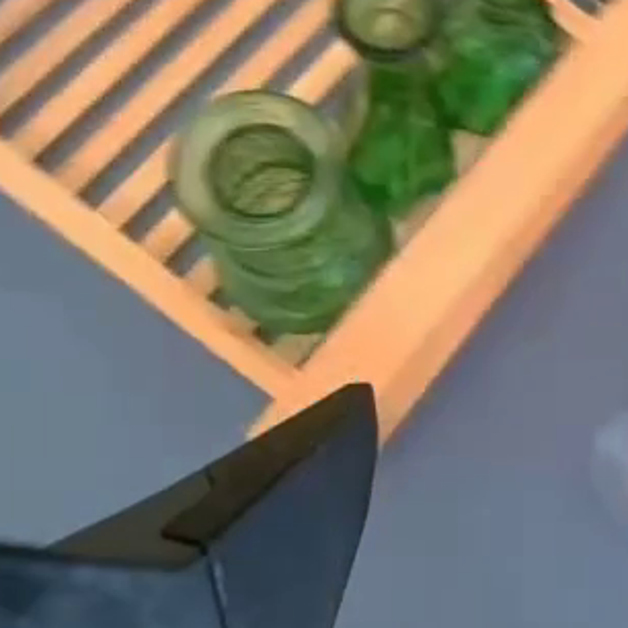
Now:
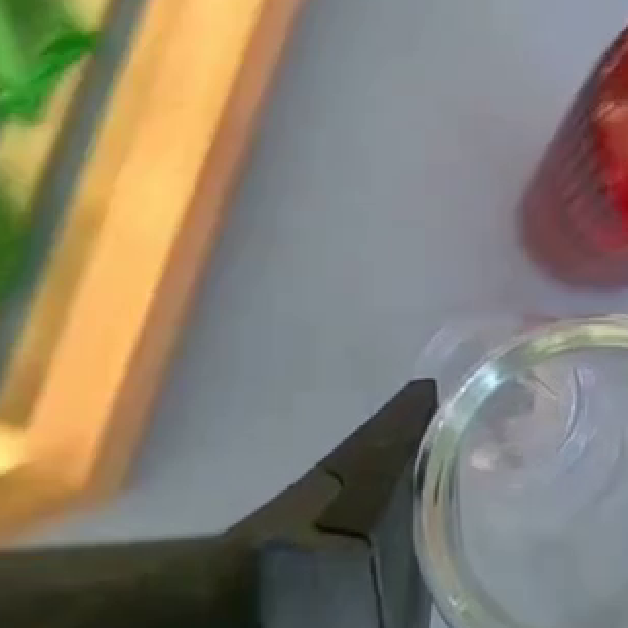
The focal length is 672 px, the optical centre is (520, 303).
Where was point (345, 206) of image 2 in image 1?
[566, 331]
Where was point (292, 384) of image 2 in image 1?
[499, 433]
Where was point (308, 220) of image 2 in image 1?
[541, 333]
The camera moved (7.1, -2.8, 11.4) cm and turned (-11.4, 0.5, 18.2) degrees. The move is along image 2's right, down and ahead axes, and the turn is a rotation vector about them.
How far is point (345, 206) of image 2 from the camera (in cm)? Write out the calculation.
Match in image 1: (566, 331)
Lens distortion: small
Without the rotation = (566, 331) rotated by (11.4, -0.5, -18.2) degrees = (546, 184)
Parallax in x = 546 - 345 = 201 px
Pixels from centre = 546 - 520 = 26 px
Depth = (focal length × move right - pixels from centre × move ahead) / parallax = (672 × 7.1 - 26 × 11.4) / 201 = (4771.2 - 296.4) / 201 = 4474.8 / 201 = 22.3 cm
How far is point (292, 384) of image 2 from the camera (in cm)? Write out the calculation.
Match in image 1: (499, 433)
Lens distortion: small
Without the rotation = (499, 433) rotated by (11.4, -0.5, -18.2) degrees = (514, 301)
Parallax in x = 514 - 292 = 222 px
Pixels from centre = 514 - 520 = -6 px
Depth = (focal length × move right - pixels from centre × move ahead) / parallax = (672 × 7.1 - (-6) × 11.4) / 222 = (4771.2 - (-68.4)) / 222 = 4839.6 / 222 = 21.8 cm
